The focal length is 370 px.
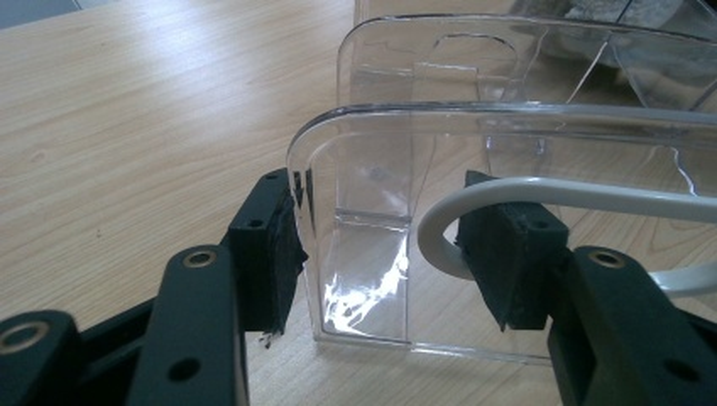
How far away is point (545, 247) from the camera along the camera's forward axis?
0.077 m

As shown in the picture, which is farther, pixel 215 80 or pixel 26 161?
pixel 215 80

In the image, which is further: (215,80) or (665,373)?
(215,80)

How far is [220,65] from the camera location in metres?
0.321

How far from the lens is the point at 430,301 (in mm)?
198

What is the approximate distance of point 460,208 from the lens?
0.093 meters

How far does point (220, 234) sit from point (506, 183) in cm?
17.7

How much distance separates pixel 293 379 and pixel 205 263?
12.1 centimetres

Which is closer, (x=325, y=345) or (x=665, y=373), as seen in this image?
(x=665, y=373)

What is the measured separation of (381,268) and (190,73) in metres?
0.240

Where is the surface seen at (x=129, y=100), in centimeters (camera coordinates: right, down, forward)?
(-18.2, -8.1, 28.9)

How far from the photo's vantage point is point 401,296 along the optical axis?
199 mm

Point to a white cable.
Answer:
(548, 193)

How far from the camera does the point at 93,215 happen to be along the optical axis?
224mm

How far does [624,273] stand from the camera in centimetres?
6.8

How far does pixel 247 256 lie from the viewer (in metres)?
0.078

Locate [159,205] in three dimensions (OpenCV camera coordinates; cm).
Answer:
(-12.5, 0.1, 23.0)

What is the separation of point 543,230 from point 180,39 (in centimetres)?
37.4
